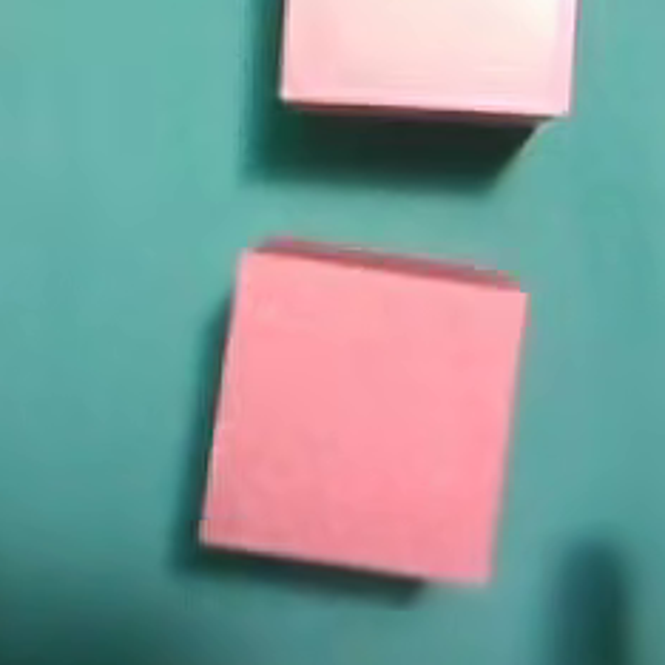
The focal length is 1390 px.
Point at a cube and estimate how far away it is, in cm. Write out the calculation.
Position in the image: (365, 410)
Edges: (216, 392), (509, 432)
Apparent size = sqrt((509 - 216)^2 + (432 - 392)^2) = 296 px
Real size ≈ 3.1 cm
Depth = focal length * real size / apparent size = 1390 * 3.1 / 296 = 14.6 cm
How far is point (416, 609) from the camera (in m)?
0.177
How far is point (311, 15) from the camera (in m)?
0.147
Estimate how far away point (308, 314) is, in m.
0.146
